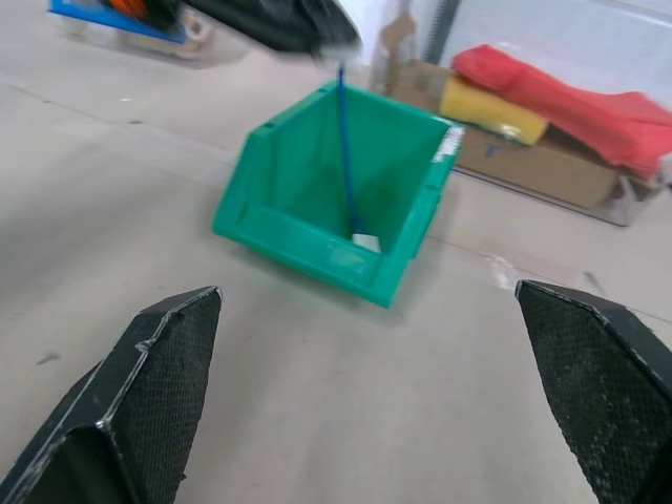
### how far the surface at (267,165) from the surface at (537,106)
Say it as you would aloud.
Eleven inches

### Which is closer to where the photo was taken from, the surface at (406,226) or the surface at (537,106)?
The surface at (406,226)

### Am I right that the surface at (550,128) is closer to the camera than the surface at (267,165), or not? (yes/no)
No

### What distance is the surface at (340,402) from the camera at? Say it as you would aloud.
Nine inches

### From the camera's point of view, which is nearer: the surface at (565,268) or the surface at (494,130)?
The surface at (565,268)

